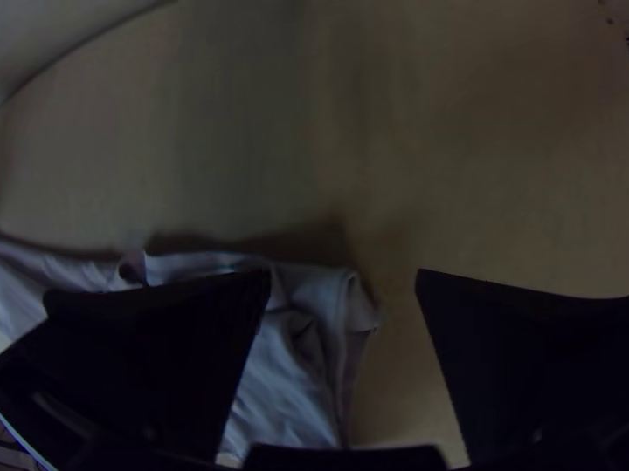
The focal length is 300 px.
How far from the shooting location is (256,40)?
0.168 metres

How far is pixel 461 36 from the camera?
0.149 m

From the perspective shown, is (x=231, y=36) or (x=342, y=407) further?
(x=342, y=407)

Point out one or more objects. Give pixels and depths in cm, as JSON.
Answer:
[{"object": "t-shirt", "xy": [293, 376], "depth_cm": 15.4}]

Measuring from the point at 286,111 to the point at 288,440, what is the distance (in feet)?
0.696

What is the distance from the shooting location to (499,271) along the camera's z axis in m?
0.172

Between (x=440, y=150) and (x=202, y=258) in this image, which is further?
(x=202, y=258)

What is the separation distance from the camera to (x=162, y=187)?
0.632ft

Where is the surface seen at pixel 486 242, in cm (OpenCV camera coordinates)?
(10.9, 0.7, 17.0)

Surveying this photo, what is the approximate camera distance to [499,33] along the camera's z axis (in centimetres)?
14.3

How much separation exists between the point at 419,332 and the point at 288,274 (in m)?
0.096

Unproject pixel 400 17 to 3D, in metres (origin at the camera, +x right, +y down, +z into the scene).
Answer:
(0.054, -0.142, 0.153)

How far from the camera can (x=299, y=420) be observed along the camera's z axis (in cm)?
16.0

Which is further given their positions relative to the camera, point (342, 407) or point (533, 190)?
point (342, 407)

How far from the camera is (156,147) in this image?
0.189 metres

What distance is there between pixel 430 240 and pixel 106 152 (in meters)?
0.253

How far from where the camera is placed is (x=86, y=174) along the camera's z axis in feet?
0.665

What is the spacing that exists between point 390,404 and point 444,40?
263 mm
